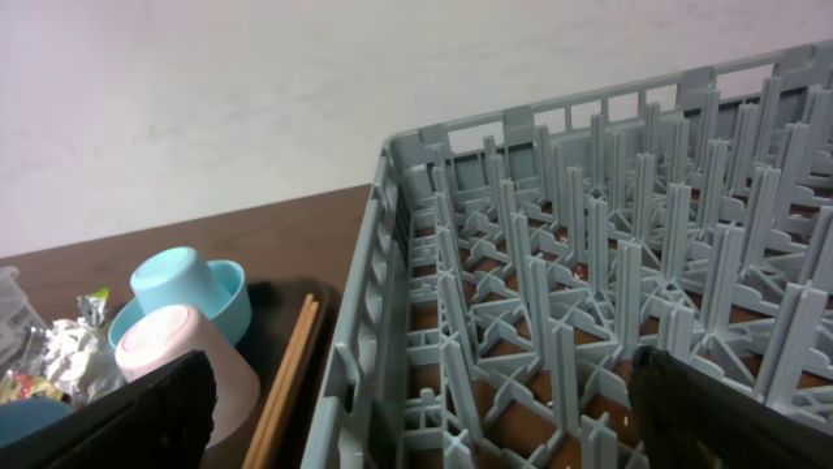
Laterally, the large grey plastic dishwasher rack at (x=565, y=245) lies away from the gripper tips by 13.7 centimeters right.
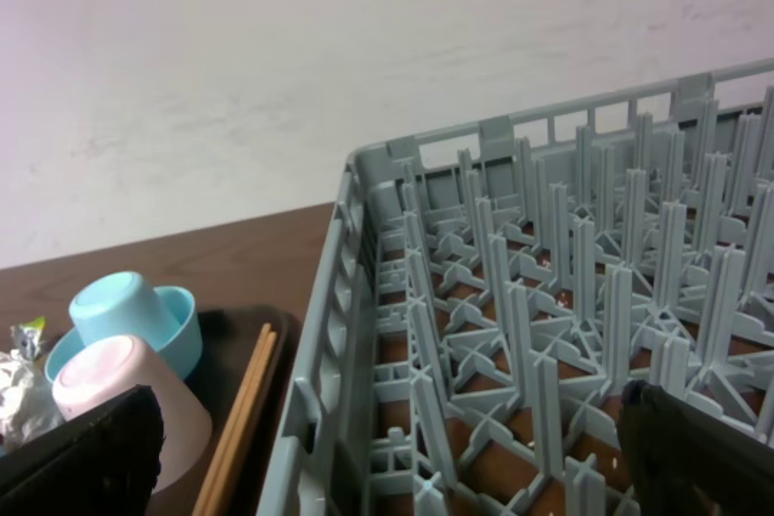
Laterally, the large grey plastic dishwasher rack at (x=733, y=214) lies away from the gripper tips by 29.3 centimeters right.
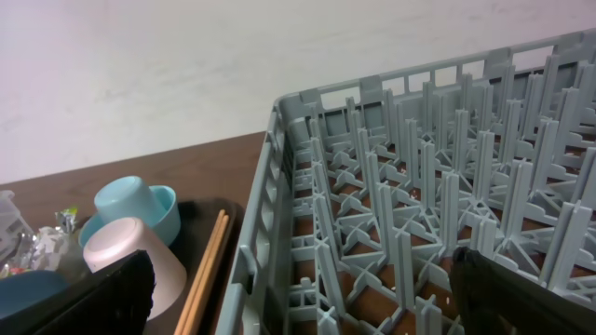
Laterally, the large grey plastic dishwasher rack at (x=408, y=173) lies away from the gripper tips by 13.9 centimeters right.
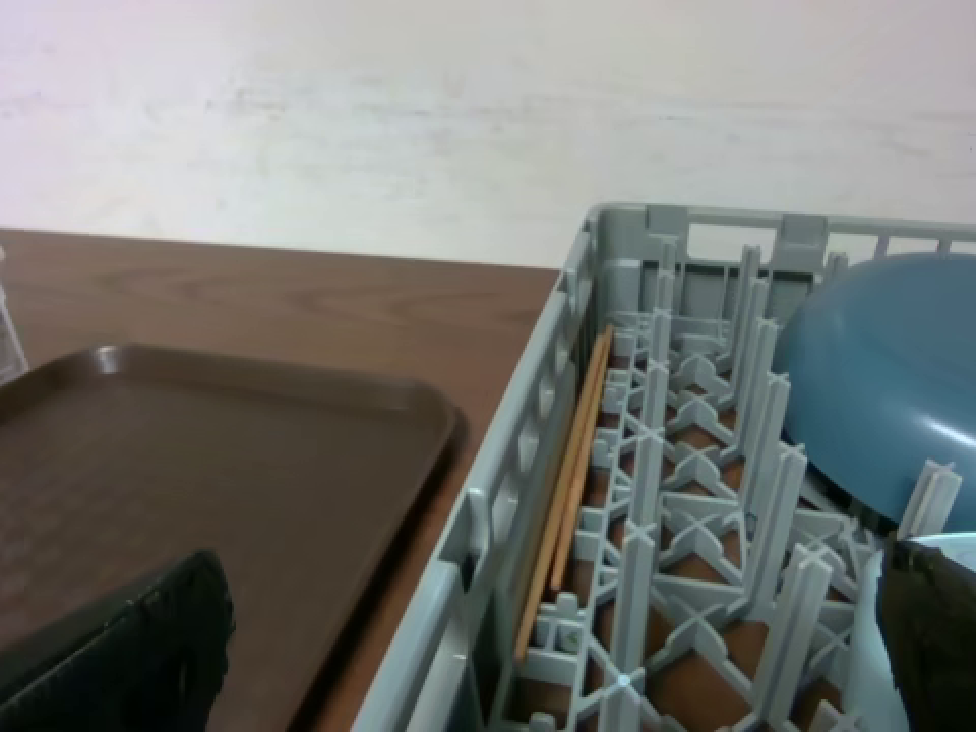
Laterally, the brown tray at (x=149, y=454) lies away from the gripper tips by 23.1 centimeters left.
